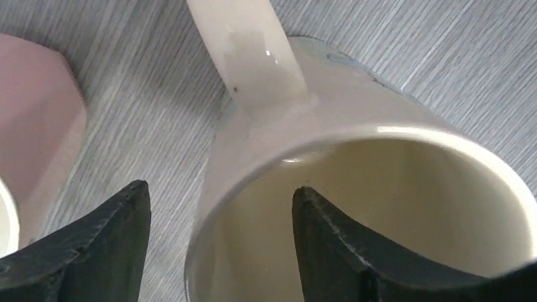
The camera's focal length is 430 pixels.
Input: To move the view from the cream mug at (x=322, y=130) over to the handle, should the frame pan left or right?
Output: left
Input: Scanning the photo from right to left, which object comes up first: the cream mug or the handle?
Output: the cream mug
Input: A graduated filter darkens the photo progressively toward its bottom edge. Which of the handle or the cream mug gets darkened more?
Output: the cream mug
